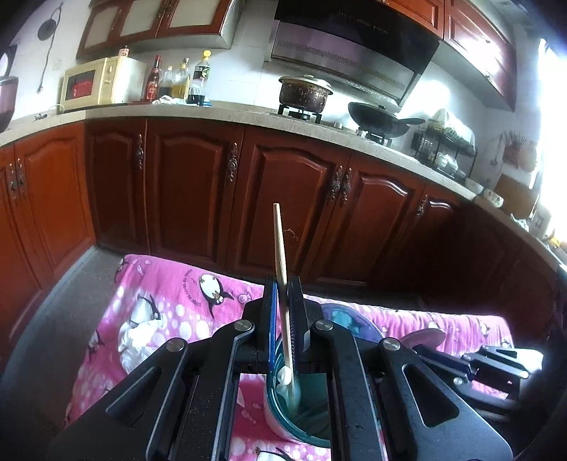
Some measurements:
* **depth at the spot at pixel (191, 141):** 0.712m
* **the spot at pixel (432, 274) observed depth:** 1.074m
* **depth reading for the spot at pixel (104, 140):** 0.661m
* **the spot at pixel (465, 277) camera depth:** 0.820m
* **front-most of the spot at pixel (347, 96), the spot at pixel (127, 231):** The spot at pixel (127, 231)
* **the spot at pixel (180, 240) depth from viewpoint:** 0.931m
